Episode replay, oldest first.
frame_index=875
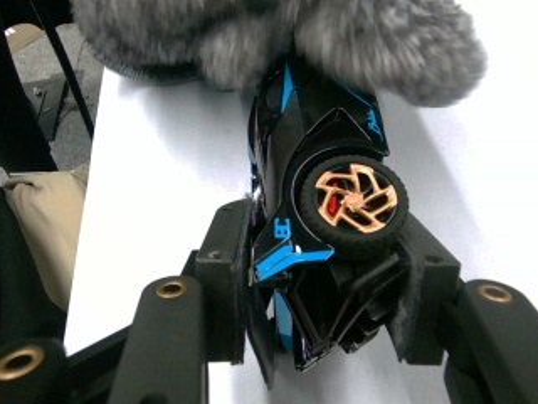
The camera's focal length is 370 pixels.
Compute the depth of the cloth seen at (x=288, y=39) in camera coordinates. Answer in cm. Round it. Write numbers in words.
Twelve centimetres

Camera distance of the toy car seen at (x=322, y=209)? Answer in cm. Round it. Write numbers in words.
Seven centimetres

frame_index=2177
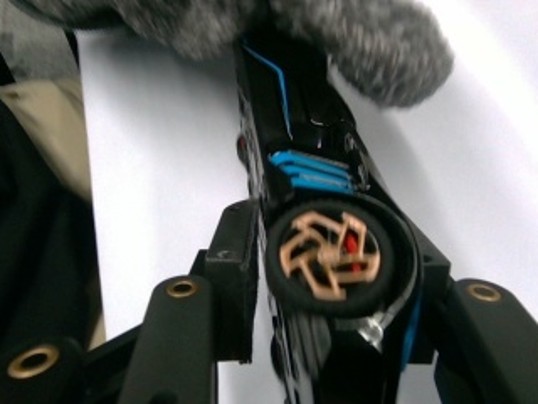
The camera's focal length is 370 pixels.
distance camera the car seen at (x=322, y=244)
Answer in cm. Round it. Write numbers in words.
Seven centimetres

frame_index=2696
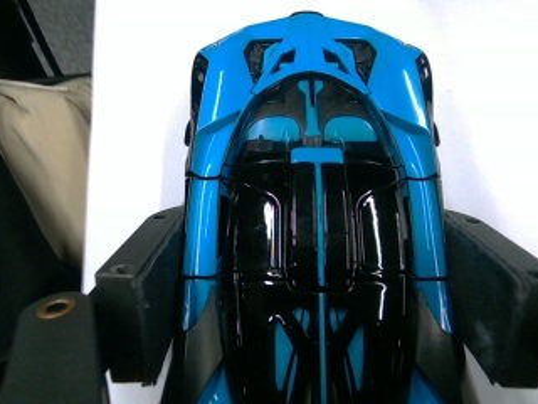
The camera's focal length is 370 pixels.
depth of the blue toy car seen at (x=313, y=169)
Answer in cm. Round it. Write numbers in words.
Eight centimetres

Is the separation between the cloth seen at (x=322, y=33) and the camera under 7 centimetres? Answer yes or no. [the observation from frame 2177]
No

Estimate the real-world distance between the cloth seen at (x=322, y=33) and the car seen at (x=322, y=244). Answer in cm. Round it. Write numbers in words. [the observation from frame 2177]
Six centimetres

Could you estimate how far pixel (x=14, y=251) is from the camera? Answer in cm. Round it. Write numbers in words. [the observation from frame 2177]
Twenty-three centimetres

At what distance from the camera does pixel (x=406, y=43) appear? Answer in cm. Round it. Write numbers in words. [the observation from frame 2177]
Nine centimetres

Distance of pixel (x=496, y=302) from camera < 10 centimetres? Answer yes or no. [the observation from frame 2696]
Yes

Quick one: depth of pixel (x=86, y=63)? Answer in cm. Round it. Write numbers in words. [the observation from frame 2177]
Twenty-one centimetres

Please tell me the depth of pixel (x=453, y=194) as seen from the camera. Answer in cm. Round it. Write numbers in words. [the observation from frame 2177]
Sixteen centimetres

